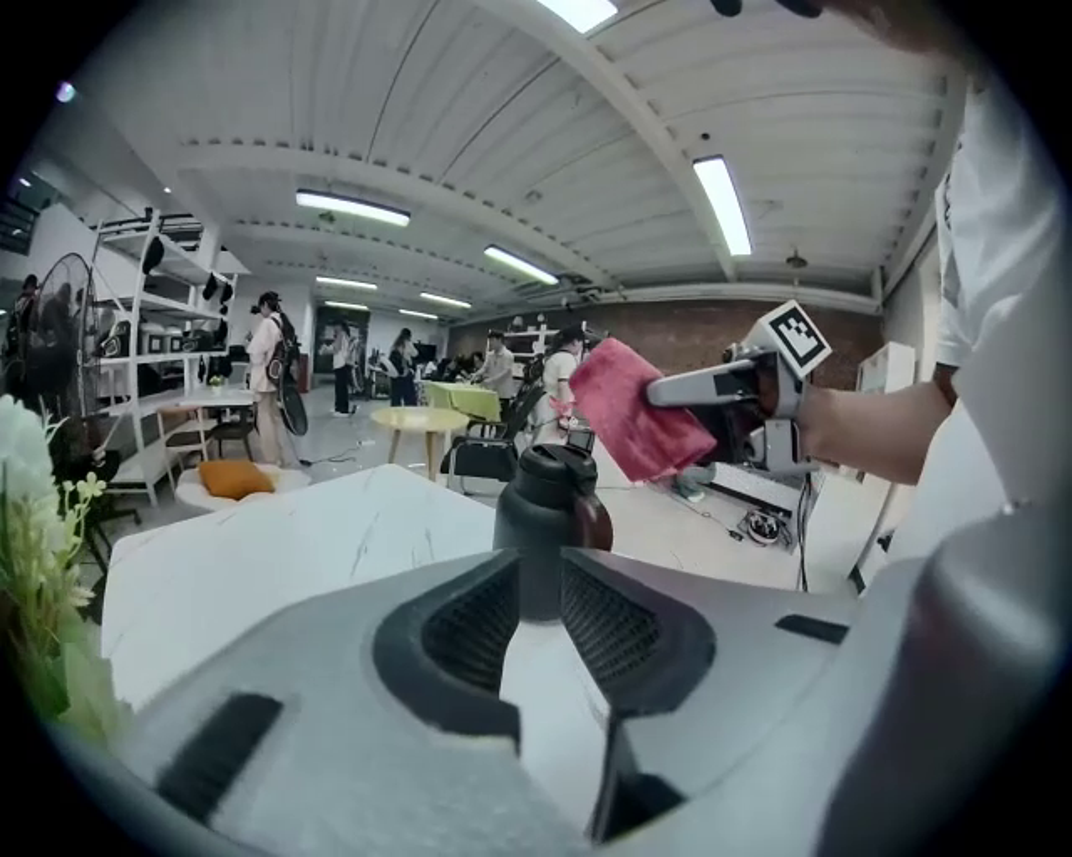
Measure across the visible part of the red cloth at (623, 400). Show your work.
Physical span ~ 14.7 cm
Edge pixels: (588, 358), (680, 469)
Span in pixels = sqrt((680 - 588)**2 + (469 - 358)**2) = 144 px
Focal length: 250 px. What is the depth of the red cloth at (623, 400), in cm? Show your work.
Depth = focal length * physical span / span in pixels = 250 * 14.7 / 144 = 25.5 cm
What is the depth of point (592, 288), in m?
3.95
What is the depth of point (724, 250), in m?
1.93
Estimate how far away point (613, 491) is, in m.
2.61
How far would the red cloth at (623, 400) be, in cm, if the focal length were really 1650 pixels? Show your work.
Depth = focal length * physical span / span in pixels = 1650 * 14.7 / 144 = 168.4 cm
